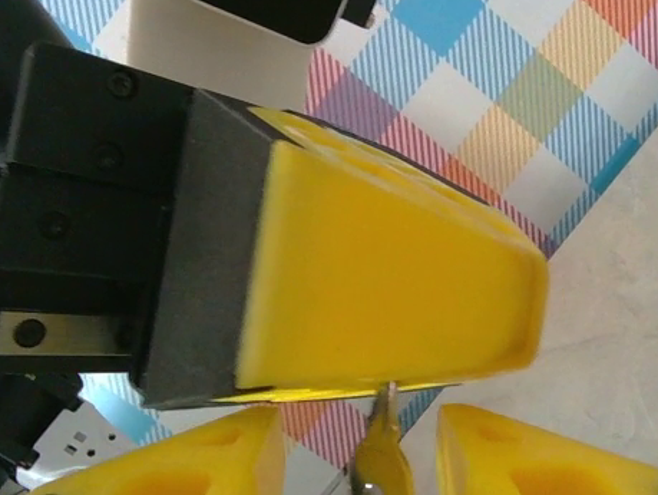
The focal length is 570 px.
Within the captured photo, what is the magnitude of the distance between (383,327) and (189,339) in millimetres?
36

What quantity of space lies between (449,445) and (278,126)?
0.055 metres

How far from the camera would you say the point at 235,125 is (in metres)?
0.090

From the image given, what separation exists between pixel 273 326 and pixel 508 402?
55.1 cm

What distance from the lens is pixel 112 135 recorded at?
112 mm

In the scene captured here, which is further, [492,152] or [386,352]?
[492,152]

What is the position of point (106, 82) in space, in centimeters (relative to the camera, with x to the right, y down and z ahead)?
(-4.4, -3.2, 11.0)

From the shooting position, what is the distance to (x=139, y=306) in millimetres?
125

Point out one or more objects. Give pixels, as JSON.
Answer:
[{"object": "small brass-coloured metal key", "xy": [380, 456]}]

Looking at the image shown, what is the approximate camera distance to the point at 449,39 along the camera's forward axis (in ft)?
2.320

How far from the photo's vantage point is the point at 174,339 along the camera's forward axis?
10.0 cm

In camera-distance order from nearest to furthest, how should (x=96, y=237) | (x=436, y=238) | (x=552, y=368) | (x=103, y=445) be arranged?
1. (x=436, y=238)
2. (x=96, y=237)
3. (x=103, y=445)
4. (x=552, y=368)

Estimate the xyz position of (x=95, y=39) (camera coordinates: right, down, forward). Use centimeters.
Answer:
(-28.8, -25.7, 69.1)

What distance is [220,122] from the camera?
0.095 meters

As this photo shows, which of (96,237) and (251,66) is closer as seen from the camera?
(96,237)

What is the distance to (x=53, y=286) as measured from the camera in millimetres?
120

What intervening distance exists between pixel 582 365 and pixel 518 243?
492mm

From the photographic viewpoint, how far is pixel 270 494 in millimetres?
84
